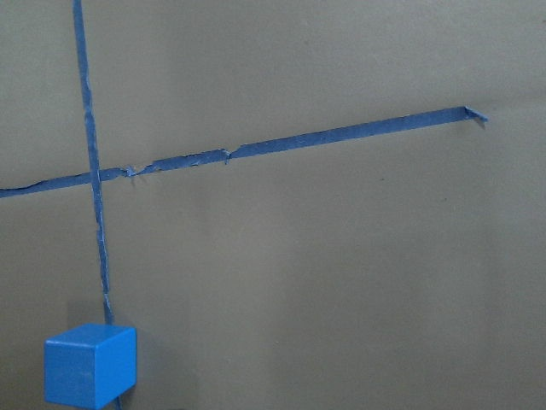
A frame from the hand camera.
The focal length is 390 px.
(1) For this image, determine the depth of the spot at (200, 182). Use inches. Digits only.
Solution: 12.8
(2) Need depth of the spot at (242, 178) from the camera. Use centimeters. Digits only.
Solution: 31.7
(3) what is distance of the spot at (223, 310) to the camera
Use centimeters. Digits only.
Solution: 31.9
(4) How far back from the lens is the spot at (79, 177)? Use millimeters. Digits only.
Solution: 357
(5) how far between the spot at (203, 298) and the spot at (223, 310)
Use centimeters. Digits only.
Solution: 2.0
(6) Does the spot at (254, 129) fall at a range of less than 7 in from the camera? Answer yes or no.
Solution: no
